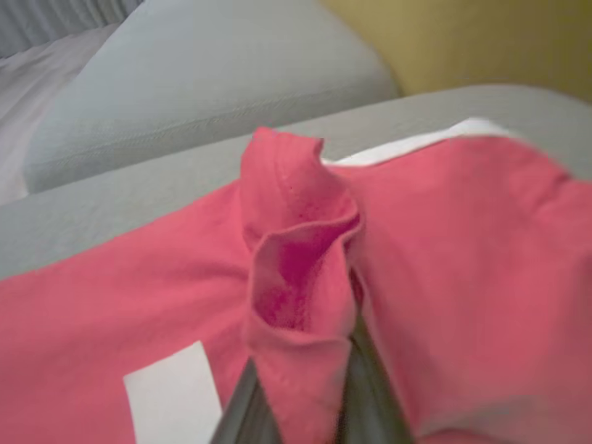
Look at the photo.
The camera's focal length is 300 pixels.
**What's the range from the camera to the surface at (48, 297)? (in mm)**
Somewhere near 129 mm.

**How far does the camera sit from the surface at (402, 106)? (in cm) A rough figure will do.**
29 cm from the camera.

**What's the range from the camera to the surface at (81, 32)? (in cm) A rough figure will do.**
285 cm, roughly.

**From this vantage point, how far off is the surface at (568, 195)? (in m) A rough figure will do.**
The depth is 0.13 m.

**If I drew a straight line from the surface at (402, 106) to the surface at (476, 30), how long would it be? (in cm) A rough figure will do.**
That's roughly 16 cm.

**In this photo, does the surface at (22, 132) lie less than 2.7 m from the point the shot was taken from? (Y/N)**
Y.

